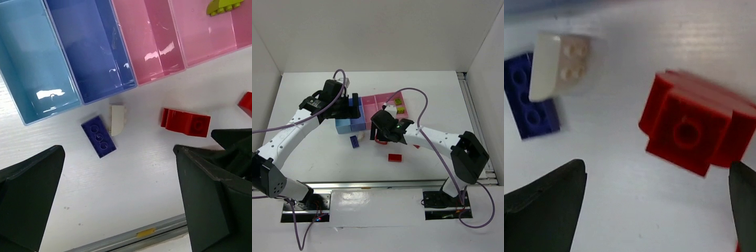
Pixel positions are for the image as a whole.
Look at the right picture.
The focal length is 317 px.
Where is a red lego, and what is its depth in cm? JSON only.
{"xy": [697, 124], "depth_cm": 14.3}
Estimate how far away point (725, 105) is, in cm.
16.4
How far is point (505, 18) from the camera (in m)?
0.24
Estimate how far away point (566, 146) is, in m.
0.26
